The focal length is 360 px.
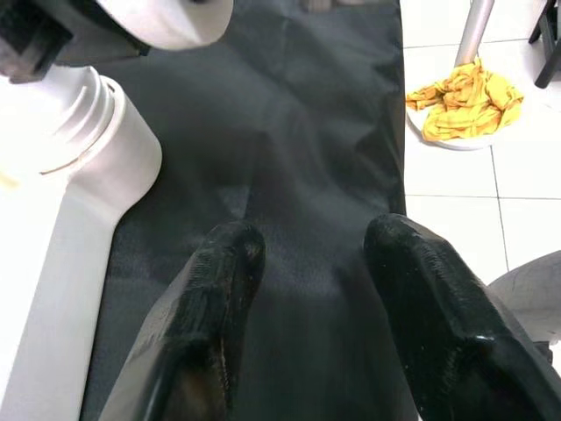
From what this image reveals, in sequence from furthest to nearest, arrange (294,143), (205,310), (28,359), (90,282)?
(294,143), (90,282), (28,359), (205,310)

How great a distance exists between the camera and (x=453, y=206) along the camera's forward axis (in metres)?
0.861

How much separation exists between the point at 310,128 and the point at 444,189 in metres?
0.821

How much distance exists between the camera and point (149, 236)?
0.132m

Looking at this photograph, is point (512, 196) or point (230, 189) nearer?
point (230, 189)

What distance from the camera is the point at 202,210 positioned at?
0.136m

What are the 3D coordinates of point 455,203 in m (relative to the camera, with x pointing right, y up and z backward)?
(0.413, 0.017, -0.862)

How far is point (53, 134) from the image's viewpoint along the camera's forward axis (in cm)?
10.9

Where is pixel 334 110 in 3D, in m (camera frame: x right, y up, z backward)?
(0.023, 0.045, -0.162)

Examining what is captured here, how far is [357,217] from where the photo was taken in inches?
5.06

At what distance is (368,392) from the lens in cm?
9.8

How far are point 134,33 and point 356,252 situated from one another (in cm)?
9.0

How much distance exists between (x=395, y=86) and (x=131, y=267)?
14.1 cm

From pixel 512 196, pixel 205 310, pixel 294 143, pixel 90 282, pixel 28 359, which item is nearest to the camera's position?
pixel 205 310

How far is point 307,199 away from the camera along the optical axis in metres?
0.135

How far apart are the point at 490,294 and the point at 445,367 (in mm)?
15

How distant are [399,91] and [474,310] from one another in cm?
13.4

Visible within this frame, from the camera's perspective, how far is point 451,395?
62 millimetres

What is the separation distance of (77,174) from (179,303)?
0.079m

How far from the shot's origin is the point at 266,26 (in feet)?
0.630

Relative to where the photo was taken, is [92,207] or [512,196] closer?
[92,207]

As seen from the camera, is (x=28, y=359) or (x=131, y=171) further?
(x=131, y=171)

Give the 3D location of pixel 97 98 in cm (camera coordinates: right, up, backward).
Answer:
(-6.0, 3.6, -11.4)
